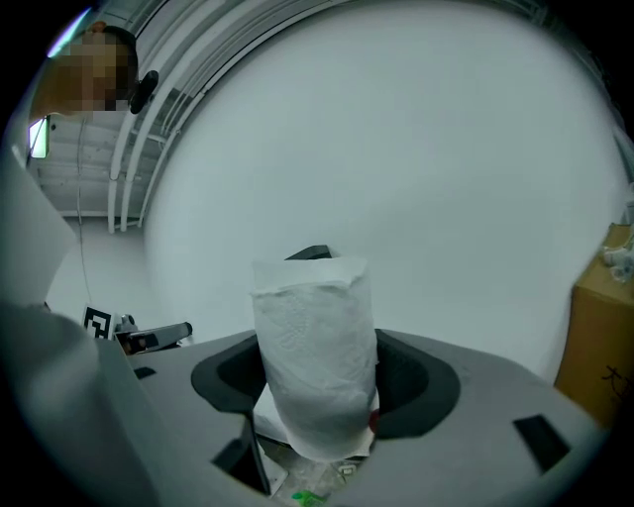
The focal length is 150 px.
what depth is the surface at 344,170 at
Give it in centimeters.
Somewhere near 35.7 centimeters.
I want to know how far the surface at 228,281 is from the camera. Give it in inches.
Estimated at 22.2 inches.
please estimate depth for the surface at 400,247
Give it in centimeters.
Roughly 32.3 centimeters.
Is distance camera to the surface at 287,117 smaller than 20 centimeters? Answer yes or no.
No
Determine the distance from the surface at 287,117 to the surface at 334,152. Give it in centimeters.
roughly 25.6 centimeters
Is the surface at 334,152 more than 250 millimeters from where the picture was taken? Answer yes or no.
Yes
